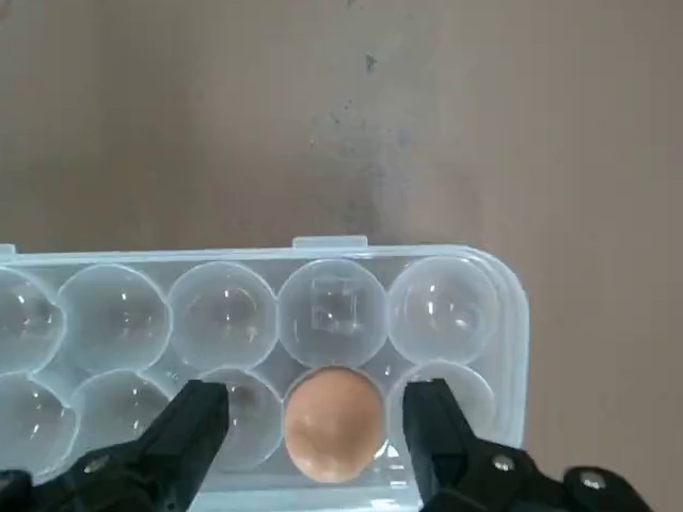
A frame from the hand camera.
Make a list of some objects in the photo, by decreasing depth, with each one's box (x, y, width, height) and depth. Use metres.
1. clear plastic egg carton: [0, 237, 528, 274], 0.185 m
2. brown egg: [285, 367, 99, 116], 0.163 m

